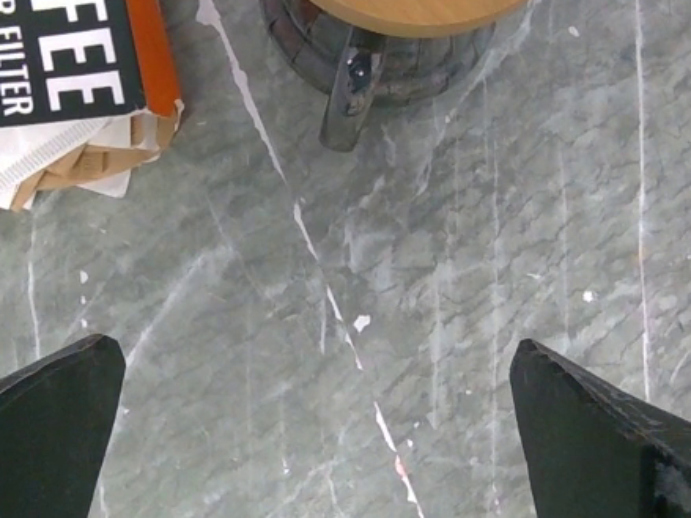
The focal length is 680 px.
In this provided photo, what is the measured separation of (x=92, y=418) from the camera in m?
0.13

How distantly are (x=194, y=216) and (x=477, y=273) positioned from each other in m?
0.14

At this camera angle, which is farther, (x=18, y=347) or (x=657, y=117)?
(x=657, y=117)

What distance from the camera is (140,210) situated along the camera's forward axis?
1.021 feet

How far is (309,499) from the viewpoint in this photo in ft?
1.02

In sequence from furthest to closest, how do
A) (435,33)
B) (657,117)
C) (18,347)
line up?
(657,117)
(18,347)
(435,33)

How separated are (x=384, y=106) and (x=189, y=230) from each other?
108 mm

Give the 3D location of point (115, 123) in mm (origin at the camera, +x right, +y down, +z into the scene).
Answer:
(-96, -56, 283)

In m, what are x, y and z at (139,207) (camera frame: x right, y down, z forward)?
(-0.095, -0.024, 0.311)

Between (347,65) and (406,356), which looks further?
(406,356)

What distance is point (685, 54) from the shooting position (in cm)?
34.4

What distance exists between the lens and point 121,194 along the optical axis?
30.9 cm

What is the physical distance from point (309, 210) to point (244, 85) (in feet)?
0.22

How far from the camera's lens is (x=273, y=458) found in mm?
310

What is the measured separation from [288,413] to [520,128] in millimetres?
176

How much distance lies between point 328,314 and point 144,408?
0.09 m

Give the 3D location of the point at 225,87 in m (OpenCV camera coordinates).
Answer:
(-0.056, -0.080, 0.319)

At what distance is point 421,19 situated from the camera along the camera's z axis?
21.9cm

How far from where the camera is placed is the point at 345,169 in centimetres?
32.2

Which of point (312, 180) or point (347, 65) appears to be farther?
point (312, 180)

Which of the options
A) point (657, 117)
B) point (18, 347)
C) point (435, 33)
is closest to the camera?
point (435, 33)

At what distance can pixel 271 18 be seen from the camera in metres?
0.30

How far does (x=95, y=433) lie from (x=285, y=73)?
227mm
